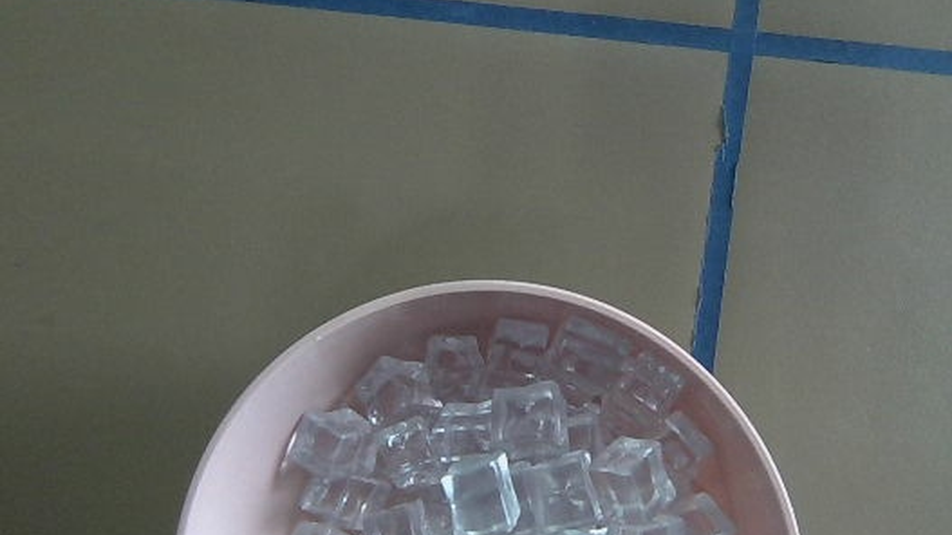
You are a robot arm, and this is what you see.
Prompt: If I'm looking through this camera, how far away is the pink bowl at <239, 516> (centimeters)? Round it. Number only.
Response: 30

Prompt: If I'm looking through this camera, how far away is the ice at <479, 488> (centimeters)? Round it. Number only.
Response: 29

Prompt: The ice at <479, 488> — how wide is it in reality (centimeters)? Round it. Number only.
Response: 2

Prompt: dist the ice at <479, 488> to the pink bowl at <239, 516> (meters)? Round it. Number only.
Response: 0.09

